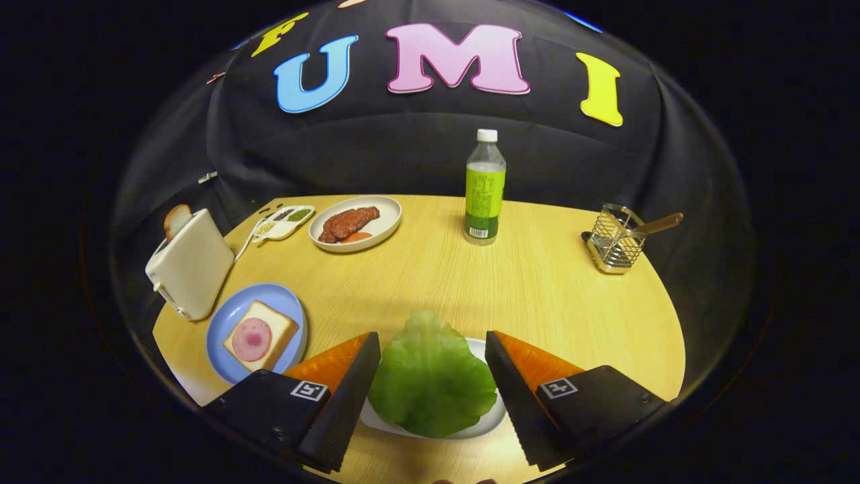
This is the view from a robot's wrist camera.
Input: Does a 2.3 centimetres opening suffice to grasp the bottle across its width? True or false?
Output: False
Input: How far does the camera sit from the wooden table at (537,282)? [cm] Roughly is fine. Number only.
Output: 30
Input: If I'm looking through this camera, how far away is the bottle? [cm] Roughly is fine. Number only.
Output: 30
